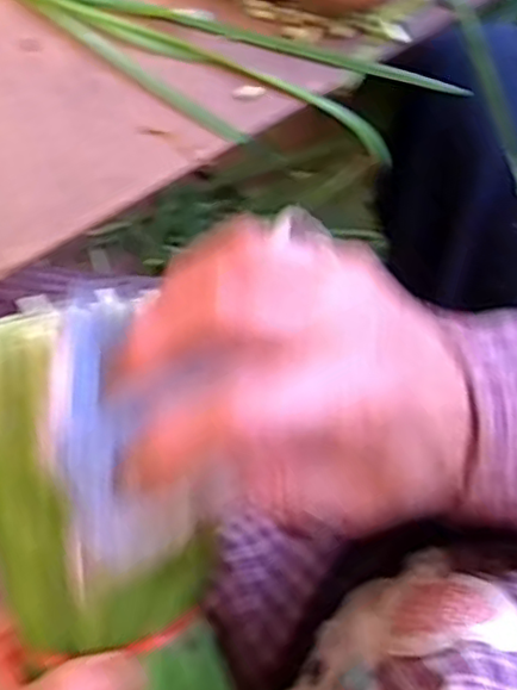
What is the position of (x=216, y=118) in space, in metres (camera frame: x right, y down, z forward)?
(-0.023, -0.128, 0.401)

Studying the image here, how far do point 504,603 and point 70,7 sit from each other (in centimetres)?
35.0

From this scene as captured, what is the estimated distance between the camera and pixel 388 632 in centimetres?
32.7

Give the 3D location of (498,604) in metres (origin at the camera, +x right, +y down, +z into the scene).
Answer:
(0.083, 0.087, 0.314)

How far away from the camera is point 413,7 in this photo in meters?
0.415

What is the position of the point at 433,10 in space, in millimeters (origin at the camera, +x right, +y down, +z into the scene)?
(102, -195, 416)

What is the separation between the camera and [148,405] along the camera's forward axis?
0.235 m

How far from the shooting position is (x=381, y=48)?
41.7 centimetres

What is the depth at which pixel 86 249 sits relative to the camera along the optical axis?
751 mm

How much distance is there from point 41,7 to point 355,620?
1.123 ft

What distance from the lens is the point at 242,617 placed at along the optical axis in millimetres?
416

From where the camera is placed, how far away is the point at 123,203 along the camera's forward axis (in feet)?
1.270

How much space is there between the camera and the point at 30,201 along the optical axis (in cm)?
37.6

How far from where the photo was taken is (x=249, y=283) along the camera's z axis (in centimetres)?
24.4
